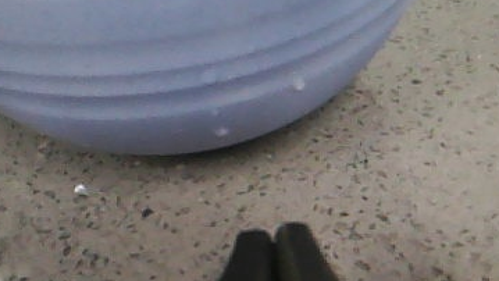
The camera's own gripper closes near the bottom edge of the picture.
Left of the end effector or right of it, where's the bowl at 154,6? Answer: Left
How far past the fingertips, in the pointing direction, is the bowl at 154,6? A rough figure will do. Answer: ~2cm
